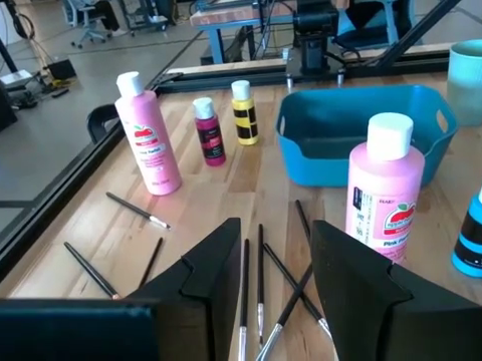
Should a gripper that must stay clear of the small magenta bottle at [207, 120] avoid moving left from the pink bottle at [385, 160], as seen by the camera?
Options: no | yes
yes
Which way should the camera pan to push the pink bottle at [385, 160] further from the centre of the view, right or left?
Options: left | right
left
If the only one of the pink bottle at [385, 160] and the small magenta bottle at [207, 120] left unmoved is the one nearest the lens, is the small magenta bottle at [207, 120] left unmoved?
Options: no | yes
no
